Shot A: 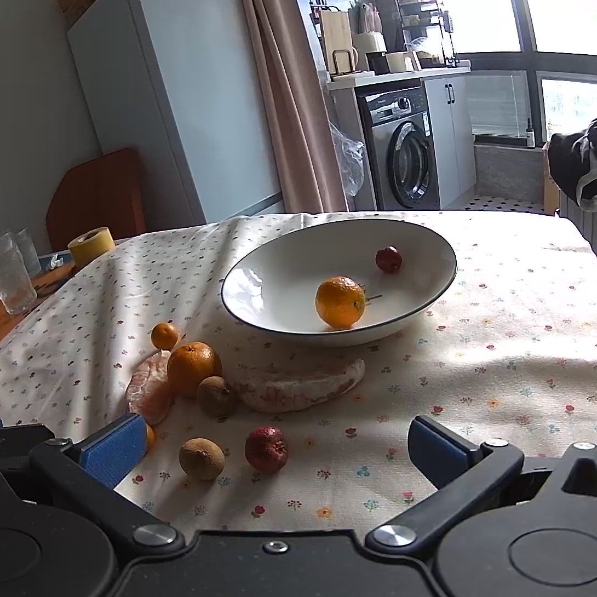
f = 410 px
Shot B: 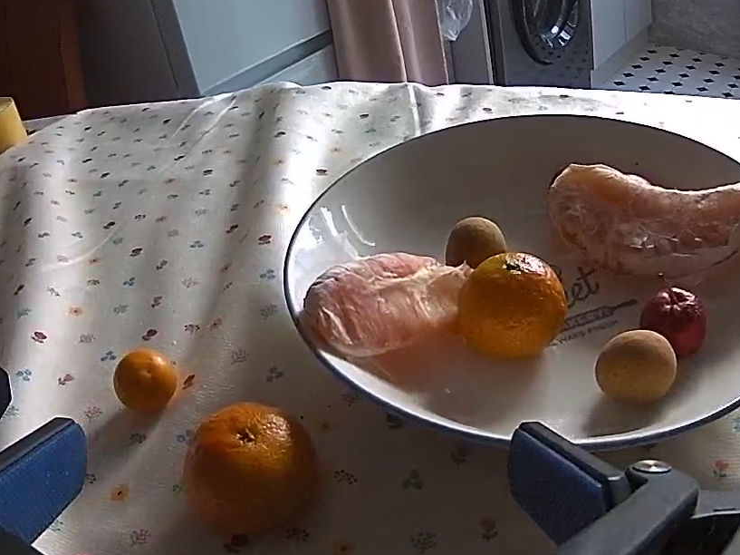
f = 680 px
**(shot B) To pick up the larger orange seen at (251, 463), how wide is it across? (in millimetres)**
Around 42 millimetres across.

